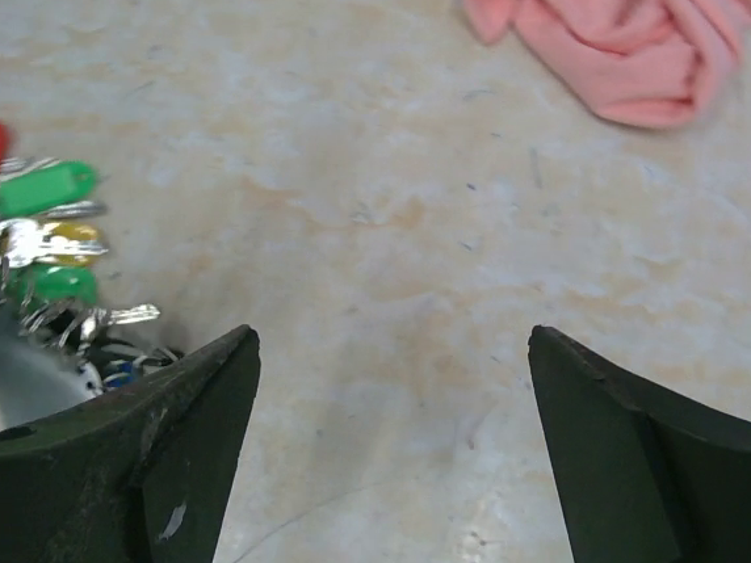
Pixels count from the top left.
Input: distance left right from fingers to the metal key at [33, 242]? In cm, please.
Output: left by 18.3
Input: How far off is the metal key at [33, 242] from whoever took this picture? In cm, please. Leave out the unit.
Output: 25.2
